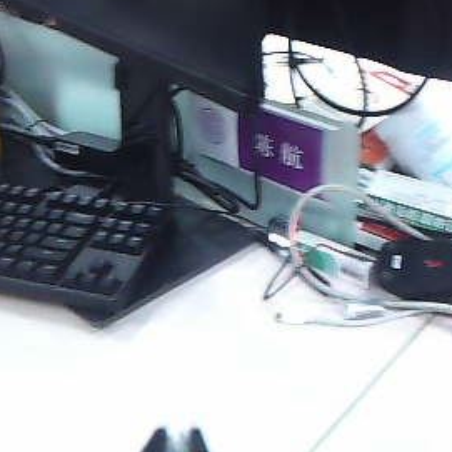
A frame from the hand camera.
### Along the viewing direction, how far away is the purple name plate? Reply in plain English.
That's 0.775 metres.

